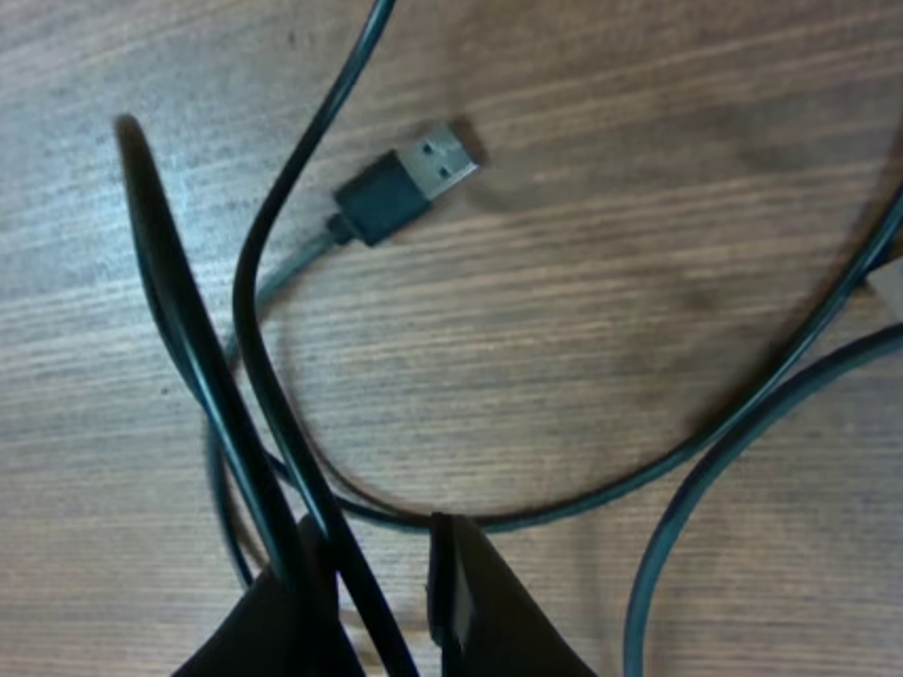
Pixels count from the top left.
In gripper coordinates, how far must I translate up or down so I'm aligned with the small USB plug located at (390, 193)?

0.028 m up

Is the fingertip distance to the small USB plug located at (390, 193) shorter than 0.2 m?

yes

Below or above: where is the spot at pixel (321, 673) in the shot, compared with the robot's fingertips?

below

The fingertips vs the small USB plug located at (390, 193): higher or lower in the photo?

lower

